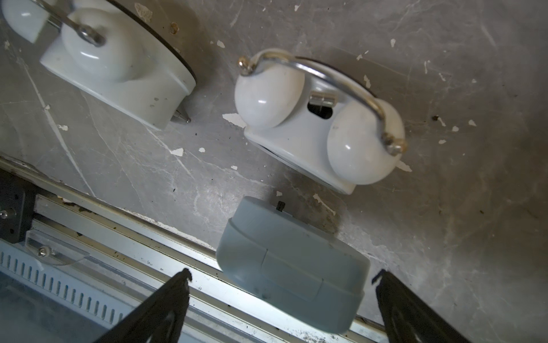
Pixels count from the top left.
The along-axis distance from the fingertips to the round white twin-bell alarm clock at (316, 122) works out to 3 centimeters.
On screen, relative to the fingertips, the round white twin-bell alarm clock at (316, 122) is higher.
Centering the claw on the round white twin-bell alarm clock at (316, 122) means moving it 2 centimeters to the right and 7 centimeters up.
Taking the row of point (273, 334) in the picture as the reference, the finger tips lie above it.
